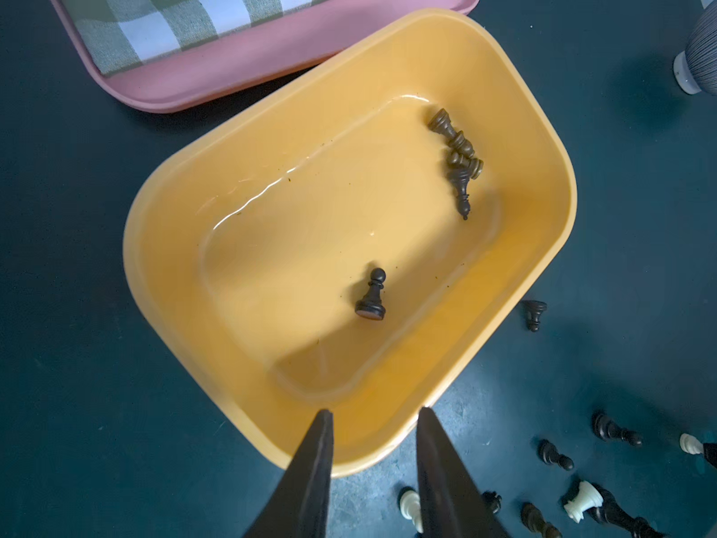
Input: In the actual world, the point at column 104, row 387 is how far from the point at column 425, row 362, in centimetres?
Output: 18.0 centimetres
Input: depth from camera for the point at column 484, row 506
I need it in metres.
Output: 0.061 metres
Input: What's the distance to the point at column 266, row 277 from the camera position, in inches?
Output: 7.8 inches
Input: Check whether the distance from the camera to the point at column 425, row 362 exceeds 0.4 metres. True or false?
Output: false
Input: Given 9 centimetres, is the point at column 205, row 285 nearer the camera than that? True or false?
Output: false
